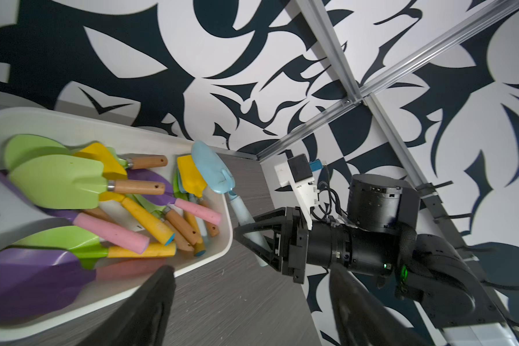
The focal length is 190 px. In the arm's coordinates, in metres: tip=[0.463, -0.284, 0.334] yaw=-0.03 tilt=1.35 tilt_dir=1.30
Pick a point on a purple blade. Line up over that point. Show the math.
Purple blade: at (36, 281)
Where the gripper would land: (65, 334)
Offset right in the image ~ -0.058 m
Offset up in the image ~ 0.040 m
Image right, in the arm's axes = (cos(yaw), sin(yaw)) = (cos(-0.03), sin(-0.03)) = (1.000, -0.030)
Image up, in the arm's axes = (-sin(yaw), cos(yaw)) = (0.030, 1.000)
Move = offset right * image right + offset up * image up = -0.058 * (1.000, -0.030) + 0.040 * (0.030, 1.000) = (-0.057, 0.042) m
New position = tip + move = (0.463, -0.284) + (-0.057, 0.042) = (0.406, -0.242) m
Length of the move = sqrt((-0.057)**2 + 0.042**2) = 0.071 m
Lined up before the move (within 0.02 m)? 0.071 >= 0.02, so no
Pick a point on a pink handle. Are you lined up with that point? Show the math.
Pink handle: at (127, 239)
Where the gripper would land: (65, 334)
Offset right in the image ~ 0.006 m
Offset up in the image ~ 0.098 m
Image right, in the arm's axes = (cos(yaw), sin(yaw)) = (cos(-0.03), sin(-0.03)) = (1.000, -0.030)
Image up, in the arm's axes = (-sin(yaw), cos(yaw)) = (0.030, 1.000)
Move = offset right * image right + offset up * image up = 0.006 * (1.000, -0.030) + 0.098 * (0.030, 1.000) = (0.009, 0.098) m
New position = tip + move = (0.463, -0.284) + (0.009, 0.098) = (0.472, -0.186) m
Length of the move = sqrt(0.009**2 + 0.098**2) = 0.098 m
Lined up (within 0.02 m)? 0.098 >= 0.02, so no
